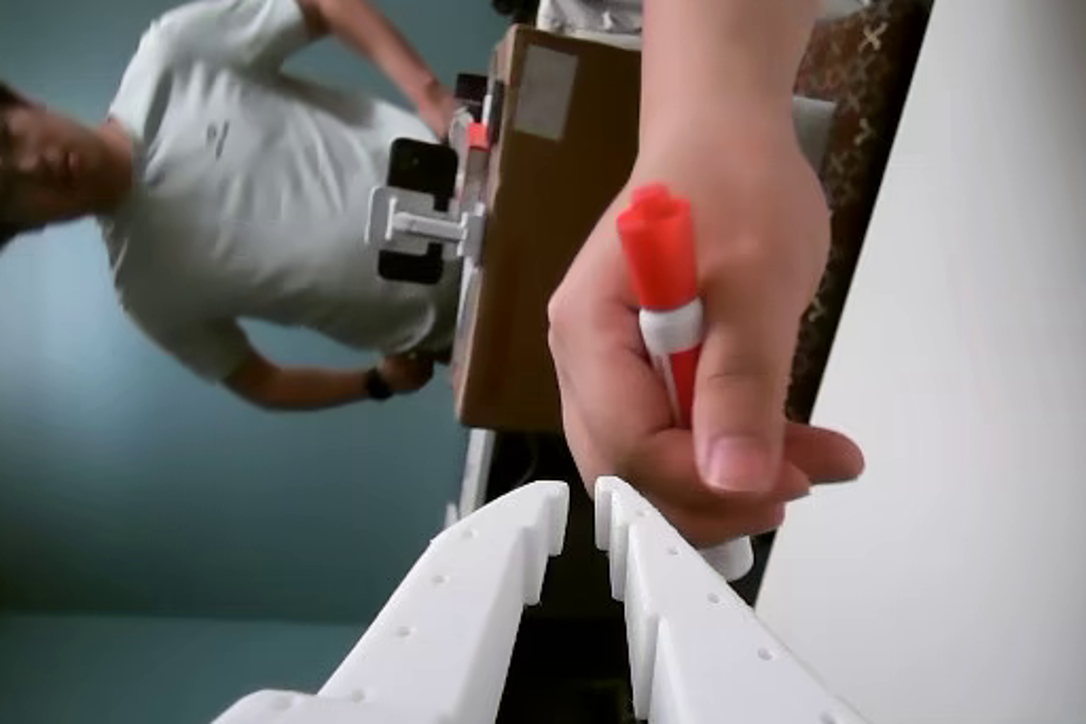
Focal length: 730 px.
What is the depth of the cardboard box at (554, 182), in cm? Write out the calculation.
Actual size ≈ 46.2 cm
Opposite edges: (522, 430), (573, 38)
Size in the image = √((573 − 522)² + (430 − 38)²) = 395 px
Depth = focal length × actual size / size in the image = 730 × 46.2 / 395 = 85.4 cm
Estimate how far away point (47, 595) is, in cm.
385.9
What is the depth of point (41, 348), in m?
3.45
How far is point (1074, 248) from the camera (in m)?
0.34
